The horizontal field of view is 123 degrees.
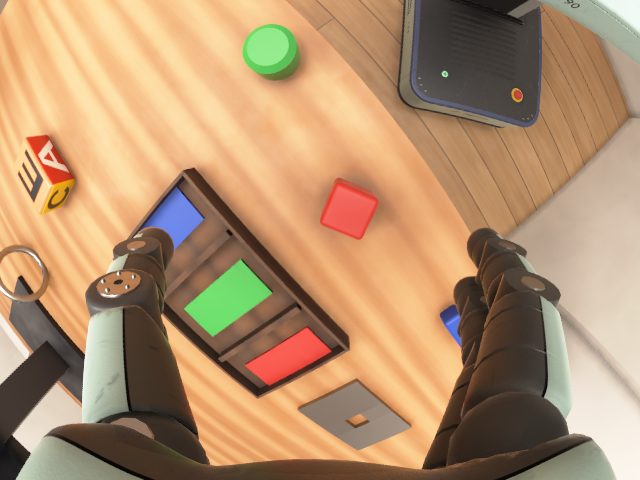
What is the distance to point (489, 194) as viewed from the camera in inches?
44.27

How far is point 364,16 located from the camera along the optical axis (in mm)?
917

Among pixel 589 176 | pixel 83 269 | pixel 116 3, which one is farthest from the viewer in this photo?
pixel 589 176

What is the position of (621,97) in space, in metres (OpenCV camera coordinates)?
(1.622, -0.767, 0.876)

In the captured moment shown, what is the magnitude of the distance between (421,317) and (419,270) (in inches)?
2.10

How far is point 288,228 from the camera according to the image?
257mm

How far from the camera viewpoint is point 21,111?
22.0 centimetres

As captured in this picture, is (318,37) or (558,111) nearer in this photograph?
(318,37)

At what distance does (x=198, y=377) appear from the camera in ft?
1.076

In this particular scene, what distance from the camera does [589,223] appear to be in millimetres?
815

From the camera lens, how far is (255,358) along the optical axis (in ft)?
0.970

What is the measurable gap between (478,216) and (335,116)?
115.1 centimetres

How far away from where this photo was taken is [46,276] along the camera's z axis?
0.285 metres

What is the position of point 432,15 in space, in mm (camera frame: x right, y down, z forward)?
(347, -692, 692)

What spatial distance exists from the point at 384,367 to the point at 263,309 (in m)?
0.149

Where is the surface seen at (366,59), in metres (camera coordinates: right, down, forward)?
(0.176, -0.683, 0.980)

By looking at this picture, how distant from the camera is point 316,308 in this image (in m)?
0.272

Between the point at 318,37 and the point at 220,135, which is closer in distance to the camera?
the point at 318,37

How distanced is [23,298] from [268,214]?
341 millimetres

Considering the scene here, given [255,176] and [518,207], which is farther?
[518,207]

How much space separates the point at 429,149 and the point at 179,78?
105.1cm

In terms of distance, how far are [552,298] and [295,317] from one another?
0.233m

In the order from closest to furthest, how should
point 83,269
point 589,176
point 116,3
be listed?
1. point 116,3
2. point 83,269
3. point 589,176
